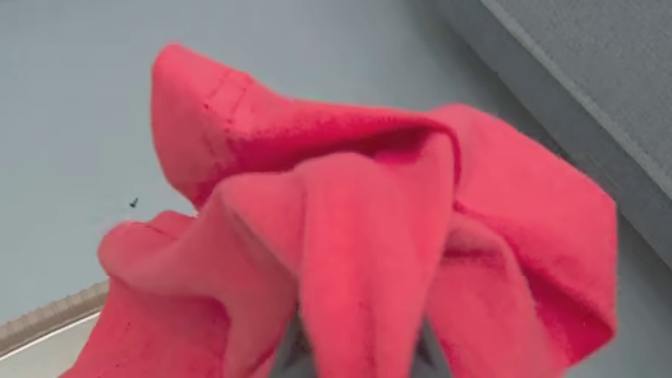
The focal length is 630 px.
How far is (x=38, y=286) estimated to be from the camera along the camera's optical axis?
449mm

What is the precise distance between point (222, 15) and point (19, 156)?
22.5 centimetres

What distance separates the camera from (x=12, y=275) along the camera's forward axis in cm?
45.3

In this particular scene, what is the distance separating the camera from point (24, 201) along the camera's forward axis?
1.598 ft

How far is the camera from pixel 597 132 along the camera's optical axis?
0.425 metres

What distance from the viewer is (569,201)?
0.124 m

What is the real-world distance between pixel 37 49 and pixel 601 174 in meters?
0.485

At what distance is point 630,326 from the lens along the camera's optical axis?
46.0 cm

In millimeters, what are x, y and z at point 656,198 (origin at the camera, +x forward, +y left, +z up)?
(399, -211, -6)

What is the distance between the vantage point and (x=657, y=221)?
1.343ft

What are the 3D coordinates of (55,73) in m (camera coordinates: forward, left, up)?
(0.558, 0.240, 0.099)

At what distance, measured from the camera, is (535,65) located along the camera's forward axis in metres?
0.457

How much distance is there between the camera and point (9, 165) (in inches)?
19.79

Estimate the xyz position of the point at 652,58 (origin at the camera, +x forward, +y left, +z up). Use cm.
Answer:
(35.9, -18.5, 7.7)
